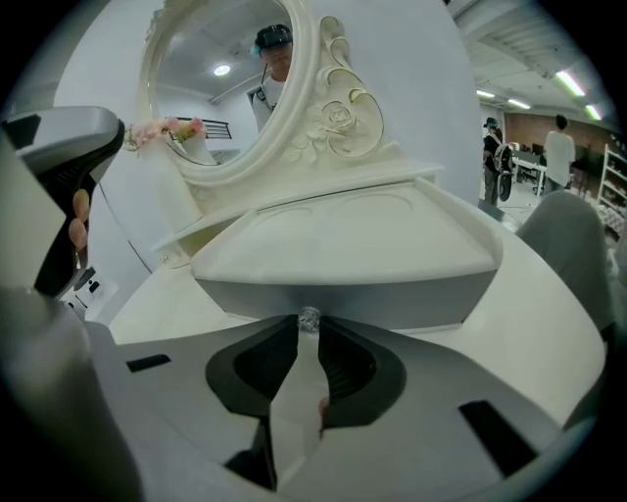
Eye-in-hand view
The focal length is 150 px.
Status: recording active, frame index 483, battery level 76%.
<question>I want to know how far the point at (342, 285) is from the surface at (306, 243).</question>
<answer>~46 mm</answer>
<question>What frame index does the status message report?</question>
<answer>Frame index 483.</answer>
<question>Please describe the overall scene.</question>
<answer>The view shows a white dressing table with an ornate framed mirror, in which a person wearing a headset is reflected. A gripper extends across the foreground, and another grey and black device is held at the left. In the background to the right, people stand in a room with ceiling lights and shelving.</answer>
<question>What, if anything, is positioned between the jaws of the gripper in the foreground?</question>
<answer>A small, clear or silvery faceted object, resembling a knob, appears between the tips of the jaws.</answer>
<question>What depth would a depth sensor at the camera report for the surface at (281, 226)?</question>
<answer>~153 mm</answer>
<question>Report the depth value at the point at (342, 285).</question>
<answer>~81 mm</answer>
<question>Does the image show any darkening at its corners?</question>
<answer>Yes, the corners fade to black, as is typical of a wide fisheye lens.</answer>
